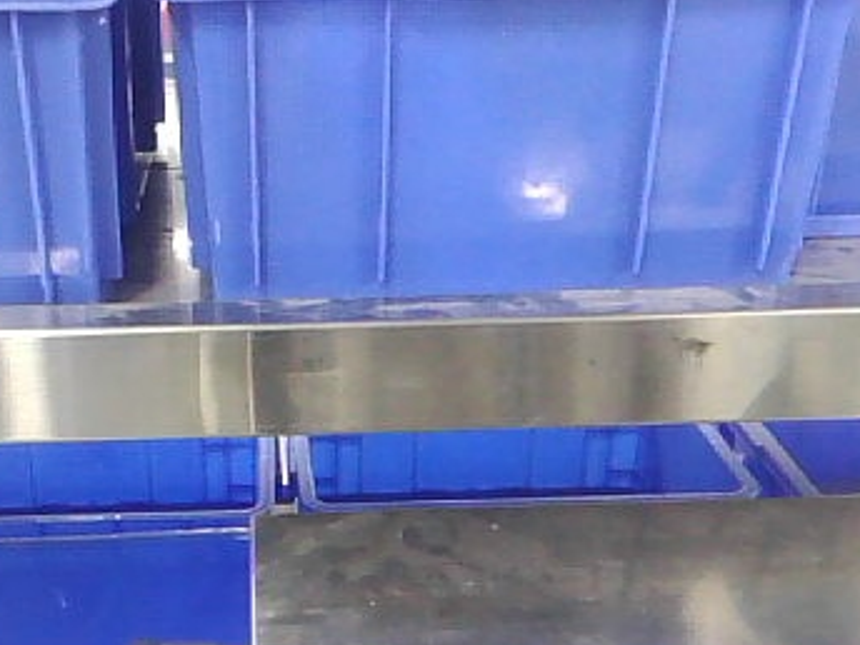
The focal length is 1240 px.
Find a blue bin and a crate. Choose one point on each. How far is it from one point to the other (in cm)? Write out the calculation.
Blue bin: at (13, 491), depth ≈ 143.2 cm
Crate: at (418, 118), depth ≈ 61.3 cm
Offset across the image ≈ 41.1 cm
Depth offset = 143.2 - 61.3 = 81.9 cm
Total distance = √(offset across the image² + depth offset²) = √(41.1² + 81.9²) = 91.6 cm
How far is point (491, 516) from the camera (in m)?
0.634
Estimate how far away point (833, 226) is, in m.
0.741
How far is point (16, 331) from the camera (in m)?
0.599
